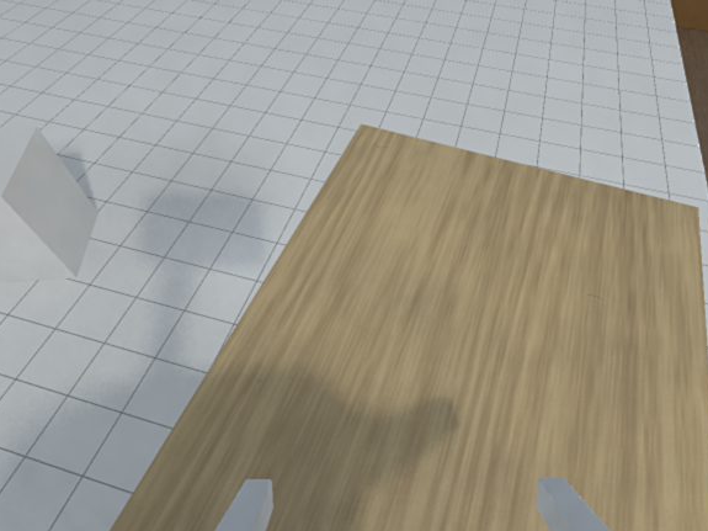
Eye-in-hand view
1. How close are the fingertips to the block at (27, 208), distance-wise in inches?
8 inches
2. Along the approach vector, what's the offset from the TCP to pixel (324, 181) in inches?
6 inches
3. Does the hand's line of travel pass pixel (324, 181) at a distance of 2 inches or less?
no
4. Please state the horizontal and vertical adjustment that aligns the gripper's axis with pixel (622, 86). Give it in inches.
right 7 inches, then up 7 inches
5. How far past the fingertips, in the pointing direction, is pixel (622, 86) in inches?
9 inches
